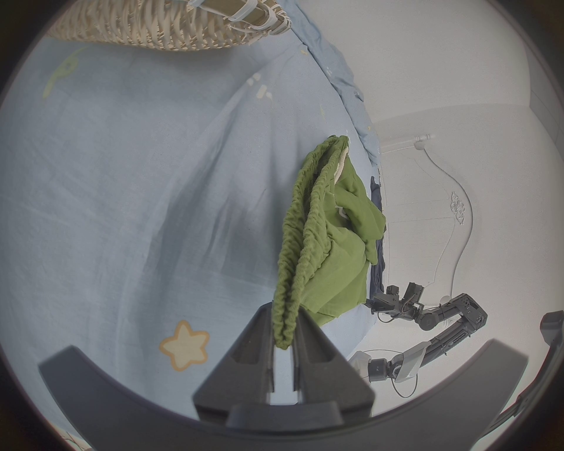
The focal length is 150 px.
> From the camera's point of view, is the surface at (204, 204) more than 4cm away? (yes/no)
Yes.
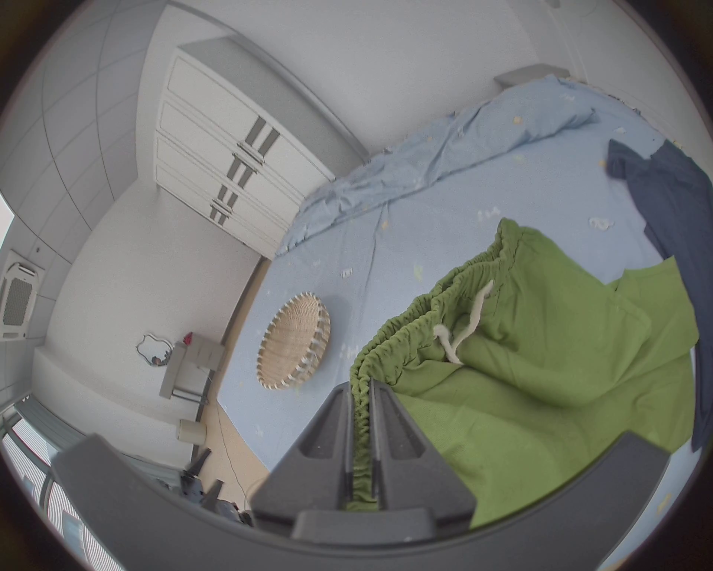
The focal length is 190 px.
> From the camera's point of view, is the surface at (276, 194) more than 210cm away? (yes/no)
No.
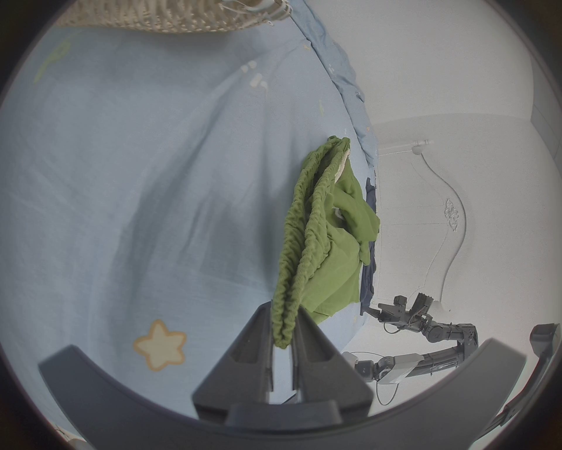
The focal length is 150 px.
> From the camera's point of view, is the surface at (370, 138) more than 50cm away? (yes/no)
Yes.
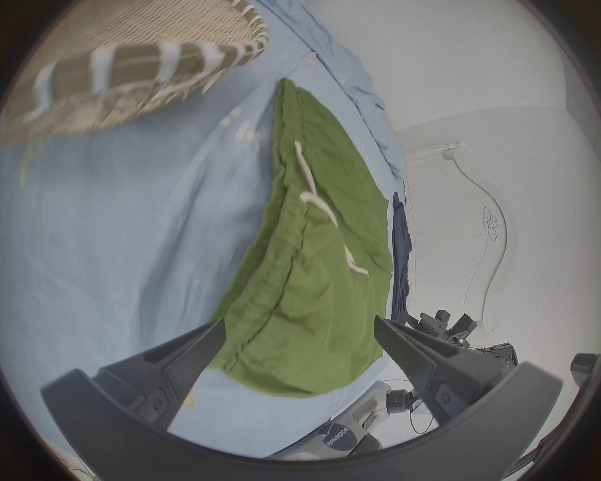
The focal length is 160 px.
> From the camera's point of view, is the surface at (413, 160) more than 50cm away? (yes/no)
Yes.
